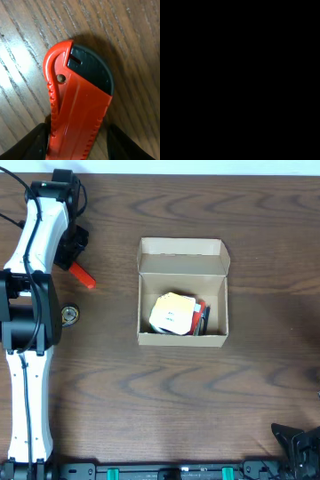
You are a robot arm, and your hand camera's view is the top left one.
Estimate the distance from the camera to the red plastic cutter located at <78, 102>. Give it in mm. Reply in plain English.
Around 75 millimeters.
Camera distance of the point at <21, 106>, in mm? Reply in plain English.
91 millimeters from the camera.
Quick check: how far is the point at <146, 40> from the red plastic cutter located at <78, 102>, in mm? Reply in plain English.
That's roughly 50 millimeters.
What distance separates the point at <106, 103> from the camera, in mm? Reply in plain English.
76 millimeters or so.
